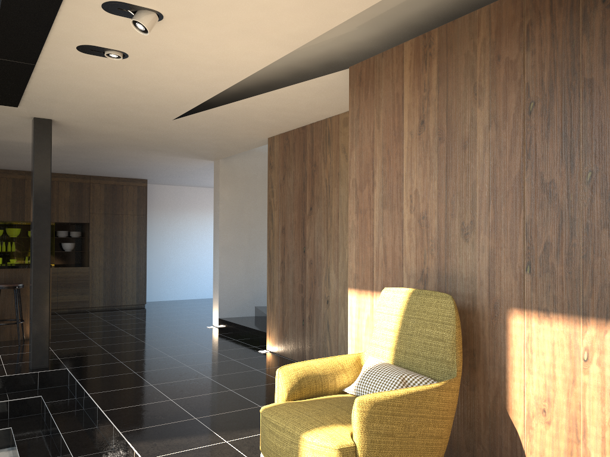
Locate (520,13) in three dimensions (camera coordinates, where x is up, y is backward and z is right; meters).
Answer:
(1.16, -2.76, 1.13)

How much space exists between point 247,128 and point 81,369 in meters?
3.22

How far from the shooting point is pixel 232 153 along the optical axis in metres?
7.91

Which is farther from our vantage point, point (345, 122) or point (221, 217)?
point (221, 217)

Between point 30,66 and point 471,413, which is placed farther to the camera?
point 30,66

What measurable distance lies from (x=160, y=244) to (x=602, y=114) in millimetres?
10912

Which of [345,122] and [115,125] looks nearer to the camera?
[345,122]

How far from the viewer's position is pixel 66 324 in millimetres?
8742

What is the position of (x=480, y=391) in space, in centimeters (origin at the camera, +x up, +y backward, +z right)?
(-87, -294, 98)

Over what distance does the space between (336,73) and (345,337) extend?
8.46ft

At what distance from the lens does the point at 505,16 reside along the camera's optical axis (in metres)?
2.84

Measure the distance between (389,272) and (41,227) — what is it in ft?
13.1

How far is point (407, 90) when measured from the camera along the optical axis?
11.3ft

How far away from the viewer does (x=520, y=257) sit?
9.00 ft

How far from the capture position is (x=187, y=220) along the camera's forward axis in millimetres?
12587

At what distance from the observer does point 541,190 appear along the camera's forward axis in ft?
8.70

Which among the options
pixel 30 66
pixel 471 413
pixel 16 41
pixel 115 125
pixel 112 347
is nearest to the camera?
pixel 471 413

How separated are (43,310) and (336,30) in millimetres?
4191

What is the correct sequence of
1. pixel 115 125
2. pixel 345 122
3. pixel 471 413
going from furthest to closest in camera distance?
pixel 115 125
pixel 345 122
pixel 471 413

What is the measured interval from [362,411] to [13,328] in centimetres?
653

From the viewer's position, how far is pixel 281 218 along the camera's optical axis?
6396 millimetres

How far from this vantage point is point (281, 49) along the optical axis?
3634mm

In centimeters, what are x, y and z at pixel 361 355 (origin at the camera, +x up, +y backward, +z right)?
(-75, -330, 35)
